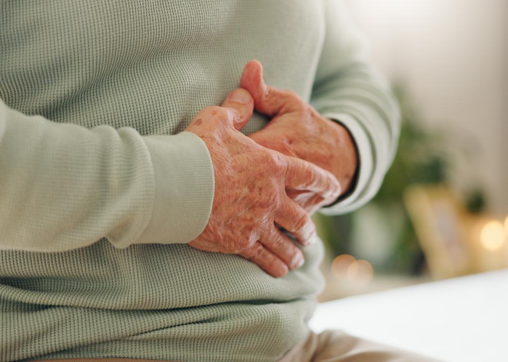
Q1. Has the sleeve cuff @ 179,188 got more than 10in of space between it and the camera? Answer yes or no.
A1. Yes

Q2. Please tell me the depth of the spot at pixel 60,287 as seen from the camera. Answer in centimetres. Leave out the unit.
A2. 65.6

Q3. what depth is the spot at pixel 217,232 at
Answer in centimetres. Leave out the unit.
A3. 66.9

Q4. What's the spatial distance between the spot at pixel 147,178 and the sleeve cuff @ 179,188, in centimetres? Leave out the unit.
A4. 3.1

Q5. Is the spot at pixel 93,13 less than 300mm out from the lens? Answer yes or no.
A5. No

